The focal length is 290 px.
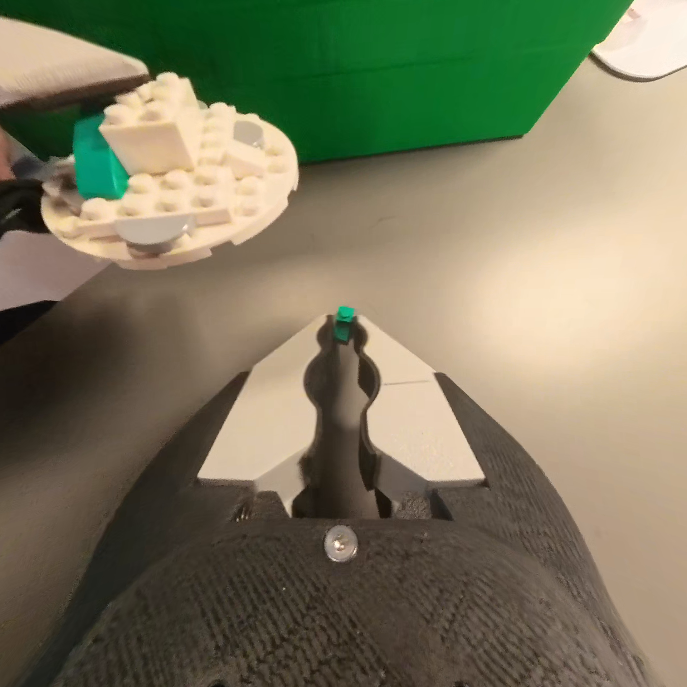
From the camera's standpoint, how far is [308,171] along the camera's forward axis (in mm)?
184

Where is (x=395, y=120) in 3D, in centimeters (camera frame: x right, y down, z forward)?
(2.9, -12.5, 16.2)

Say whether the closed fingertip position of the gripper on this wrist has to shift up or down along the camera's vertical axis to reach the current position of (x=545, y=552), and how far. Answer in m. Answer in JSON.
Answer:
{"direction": "down", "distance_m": 0.051}

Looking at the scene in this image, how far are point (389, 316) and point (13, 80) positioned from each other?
0.459ft

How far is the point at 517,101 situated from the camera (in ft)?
0.531

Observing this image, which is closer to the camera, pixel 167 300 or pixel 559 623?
pixel 559 623

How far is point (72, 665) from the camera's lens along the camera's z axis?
1.54 inches

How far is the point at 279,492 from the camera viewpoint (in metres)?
0.068

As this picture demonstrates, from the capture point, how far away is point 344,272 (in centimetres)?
16.5

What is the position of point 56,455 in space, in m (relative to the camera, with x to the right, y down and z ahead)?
(-0.136, 0.053, 0.137)

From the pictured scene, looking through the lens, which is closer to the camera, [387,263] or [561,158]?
[387,263]

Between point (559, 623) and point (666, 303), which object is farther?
point (666, 303)

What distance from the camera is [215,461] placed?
0.068m

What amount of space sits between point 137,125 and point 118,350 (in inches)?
5.03

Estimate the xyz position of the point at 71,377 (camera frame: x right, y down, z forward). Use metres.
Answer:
(-0.139, 0.017, 0.147)

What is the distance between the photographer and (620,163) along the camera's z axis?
185 mm

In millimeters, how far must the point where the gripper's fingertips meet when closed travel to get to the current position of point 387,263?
44

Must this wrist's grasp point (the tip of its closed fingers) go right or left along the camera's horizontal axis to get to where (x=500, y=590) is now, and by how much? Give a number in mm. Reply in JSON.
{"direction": "right", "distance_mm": 25}

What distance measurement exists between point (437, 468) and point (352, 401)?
8.0 centimetres

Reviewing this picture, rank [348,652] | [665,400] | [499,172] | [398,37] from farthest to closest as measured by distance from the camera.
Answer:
1. [499,172]
2. [665,400]
3. [398,37]
4. [348,652]

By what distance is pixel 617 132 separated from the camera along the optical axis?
0.631 ft

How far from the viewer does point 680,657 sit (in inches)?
4.59

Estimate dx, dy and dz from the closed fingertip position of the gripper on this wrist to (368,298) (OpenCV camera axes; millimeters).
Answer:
(14, -11, 7)

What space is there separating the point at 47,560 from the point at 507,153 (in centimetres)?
32.7

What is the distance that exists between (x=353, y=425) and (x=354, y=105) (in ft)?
0.536

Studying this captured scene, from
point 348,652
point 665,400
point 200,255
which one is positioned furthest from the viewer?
point 665,400

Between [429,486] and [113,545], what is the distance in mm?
62
